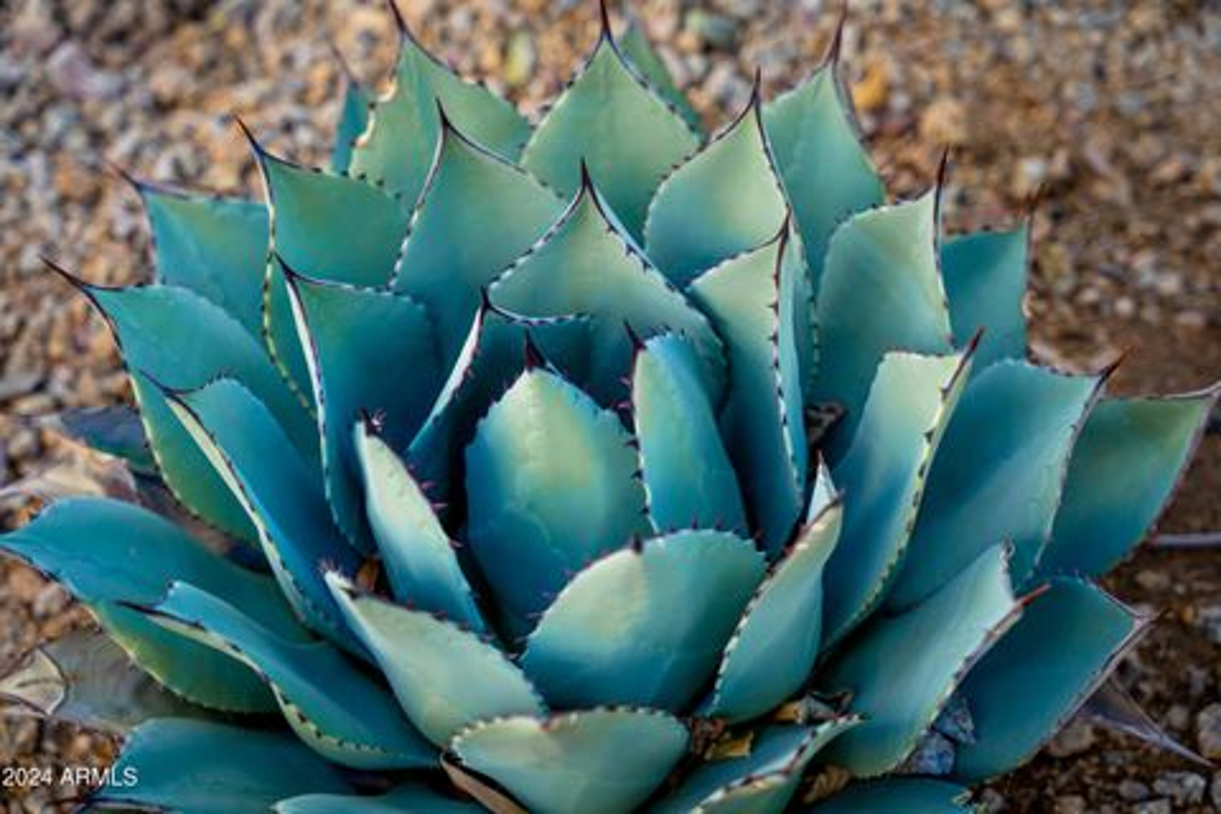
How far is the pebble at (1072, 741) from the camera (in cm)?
152.1
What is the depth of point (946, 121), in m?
1.84
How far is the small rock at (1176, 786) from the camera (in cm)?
149.1
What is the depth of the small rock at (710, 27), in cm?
195.4
